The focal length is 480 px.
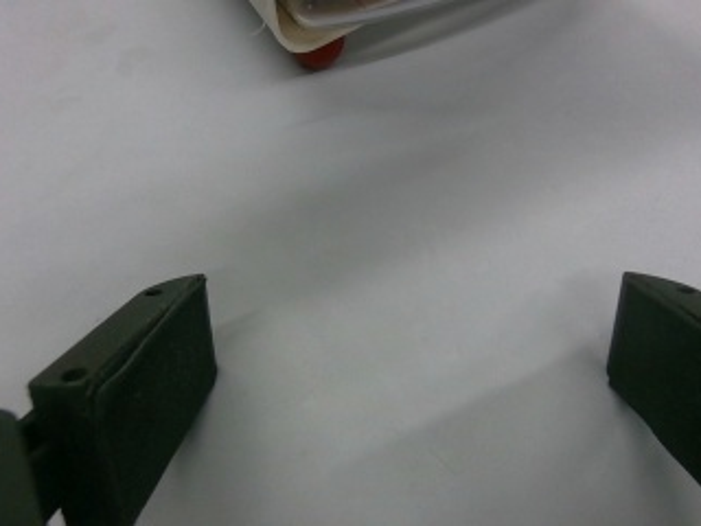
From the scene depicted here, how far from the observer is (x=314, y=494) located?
3.41 inches

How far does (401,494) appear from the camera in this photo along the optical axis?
0.086m

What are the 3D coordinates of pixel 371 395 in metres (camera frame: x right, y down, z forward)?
(0.004, 0.026, 0.095)

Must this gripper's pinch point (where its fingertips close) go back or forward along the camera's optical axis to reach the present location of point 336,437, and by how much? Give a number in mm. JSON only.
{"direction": "back", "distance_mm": 22}

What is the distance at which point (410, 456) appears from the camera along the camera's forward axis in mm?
89

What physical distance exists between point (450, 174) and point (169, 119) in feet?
0.253

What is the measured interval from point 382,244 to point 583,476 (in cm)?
6.3

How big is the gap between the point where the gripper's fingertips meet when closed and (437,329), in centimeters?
1.4

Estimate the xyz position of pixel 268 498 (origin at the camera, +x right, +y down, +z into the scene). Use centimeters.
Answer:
(-1.5, 4.3, 8.6)

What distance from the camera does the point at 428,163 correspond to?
4.84 inches

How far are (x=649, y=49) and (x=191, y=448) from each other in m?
0.169

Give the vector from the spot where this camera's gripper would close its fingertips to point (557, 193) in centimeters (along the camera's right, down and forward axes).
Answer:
(3.7, -2.5, 0.5)

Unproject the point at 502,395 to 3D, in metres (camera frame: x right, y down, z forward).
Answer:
(0.031, 0.027, 0.094)

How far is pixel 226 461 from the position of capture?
0.090 m

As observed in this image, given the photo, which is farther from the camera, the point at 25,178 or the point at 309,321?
the point at 25,178

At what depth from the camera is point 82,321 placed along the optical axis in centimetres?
10.4

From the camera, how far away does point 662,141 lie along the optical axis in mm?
125

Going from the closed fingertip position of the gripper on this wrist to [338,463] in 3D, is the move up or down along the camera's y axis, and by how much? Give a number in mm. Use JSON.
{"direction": "down", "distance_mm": 30}

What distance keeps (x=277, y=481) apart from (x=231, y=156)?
0.079 meters

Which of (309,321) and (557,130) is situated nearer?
(309,321)

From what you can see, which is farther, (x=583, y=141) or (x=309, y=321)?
(x=583, y=141)

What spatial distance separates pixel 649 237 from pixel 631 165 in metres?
0.023

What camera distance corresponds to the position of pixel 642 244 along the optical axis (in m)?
0.110

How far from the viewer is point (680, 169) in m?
0.120

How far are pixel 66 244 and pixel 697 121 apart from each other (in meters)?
0.168
